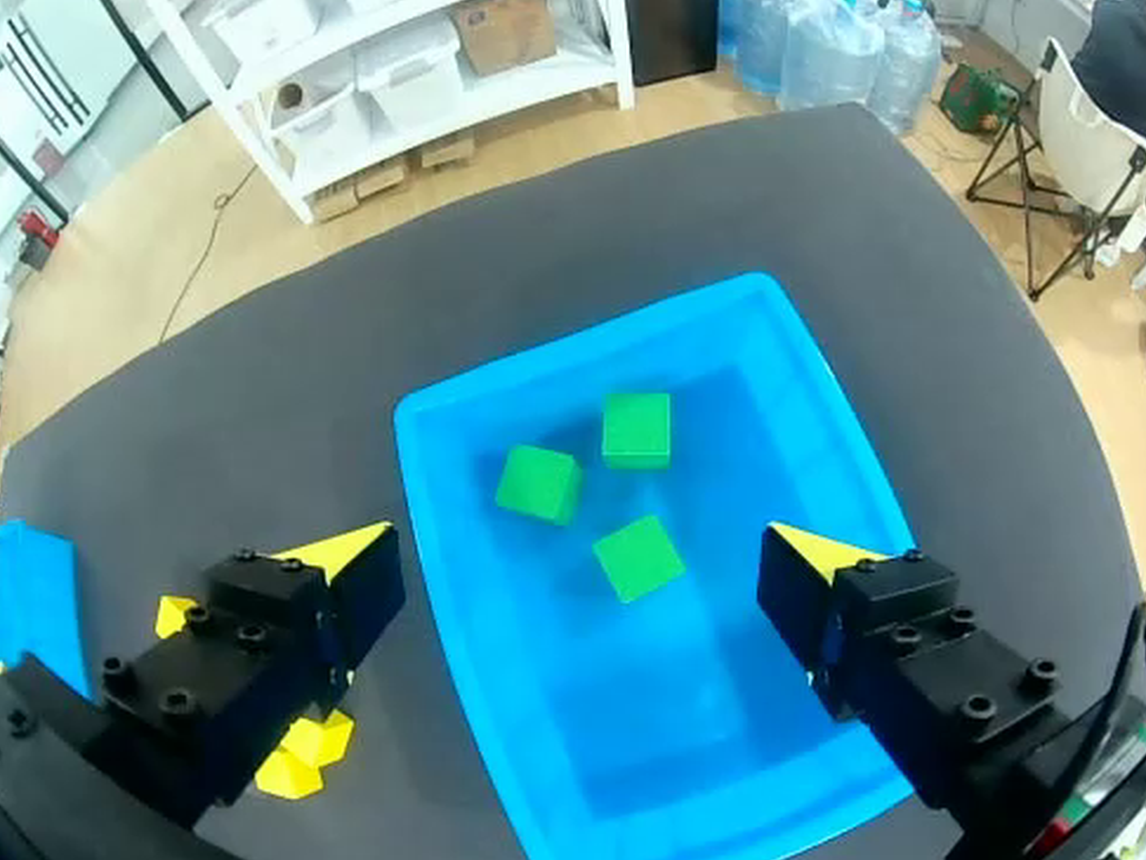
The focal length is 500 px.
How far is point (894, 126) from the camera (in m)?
1.23
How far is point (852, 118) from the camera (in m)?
0.34
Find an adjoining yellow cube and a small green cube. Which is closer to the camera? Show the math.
Adjoining yellow cube: pixel (312, 741), depth ~ 16.4 cm
Small green cube: pixel (637, 557), depth ~ 19.1 cm
Comparison: 16.4 < 19.1
Closer to the camera: adjoining yellow cube
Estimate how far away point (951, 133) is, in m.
1.31
